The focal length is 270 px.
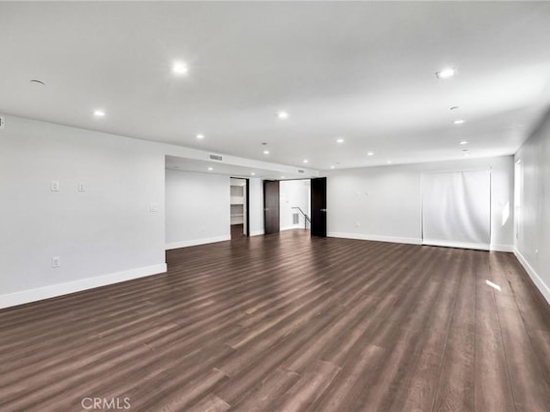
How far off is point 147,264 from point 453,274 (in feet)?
18.3

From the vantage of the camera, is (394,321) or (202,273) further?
(202,273)

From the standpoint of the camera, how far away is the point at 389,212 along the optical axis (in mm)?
8802

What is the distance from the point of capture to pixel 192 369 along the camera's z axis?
2111mm

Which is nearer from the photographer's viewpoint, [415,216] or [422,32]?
[422,32]

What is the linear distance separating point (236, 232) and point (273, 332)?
27.7 ft

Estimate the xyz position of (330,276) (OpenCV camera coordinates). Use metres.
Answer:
(0.97, 1.23, 4.77)

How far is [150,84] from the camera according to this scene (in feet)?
8.36

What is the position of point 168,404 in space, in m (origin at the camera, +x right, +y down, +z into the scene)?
(-0.70, 1.30, 1.74)

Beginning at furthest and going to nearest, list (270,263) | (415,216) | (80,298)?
(415,216) → (270,263) → (80,298)

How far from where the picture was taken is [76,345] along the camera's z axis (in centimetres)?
248

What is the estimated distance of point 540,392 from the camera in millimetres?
1937

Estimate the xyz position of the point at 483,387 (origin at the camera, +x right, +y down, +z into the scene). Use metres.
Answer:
(1.48, 1.29, 1.96)

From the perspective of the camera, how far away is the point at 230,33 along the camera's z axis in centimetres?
177

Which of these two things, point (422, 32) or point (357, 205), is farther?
point (357, 205)

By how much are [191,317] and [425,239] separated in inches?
295

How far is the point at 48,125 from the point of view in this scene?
3767 millimetres

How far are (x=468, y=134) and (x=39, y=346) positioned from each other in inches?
255

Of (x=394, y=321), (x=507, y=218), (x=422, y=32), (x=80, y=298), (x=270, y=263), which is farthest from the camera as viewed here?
(x=507, y=218)

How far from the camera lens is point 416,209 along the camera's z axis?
8.33 metres

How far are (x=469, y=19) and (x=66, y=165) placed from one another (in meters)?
4.86

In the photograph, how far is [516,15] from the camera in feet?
5.39

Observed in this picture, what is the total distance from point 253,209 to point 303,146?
17.0ft
